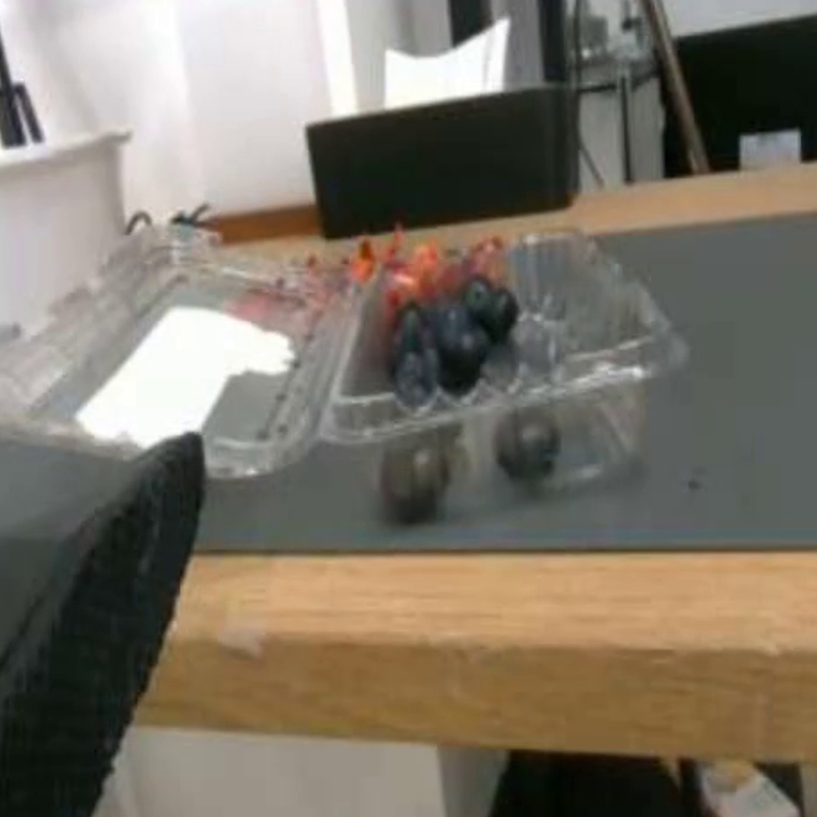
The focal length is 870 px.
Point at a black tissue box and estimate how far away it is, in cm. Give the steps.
Position in the image: (482, 156)
Opposite edges: (314, 181), (572, 144)
Apparent span = √((572 − 314)² + (181 − 144)²) = 261 px
Real span ≈ 21.9 cm
Distance from the camera = focal length × real span / apparent span = 870 × 21.9 / 261 = 73.0 cm
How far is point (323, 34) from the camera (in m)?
0.831
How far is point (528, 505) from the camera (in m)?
0.211
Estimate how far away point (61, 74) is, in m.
0.965
